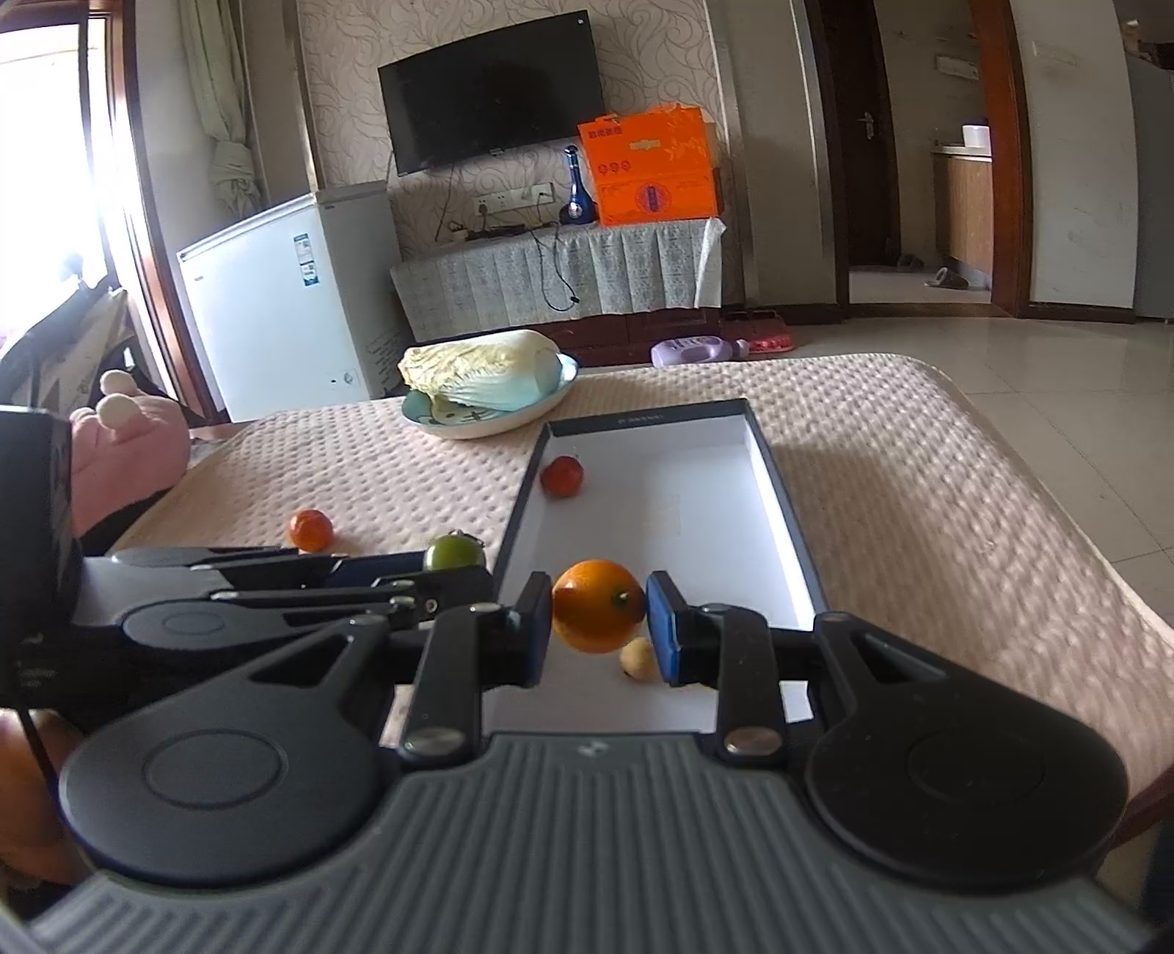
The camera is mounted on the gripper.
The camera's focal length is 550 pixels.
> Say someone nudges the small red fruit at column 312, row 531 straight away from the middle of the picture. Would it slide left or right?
left
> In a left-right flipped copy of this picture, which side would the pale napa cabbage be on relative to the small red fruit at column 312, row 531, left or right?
left
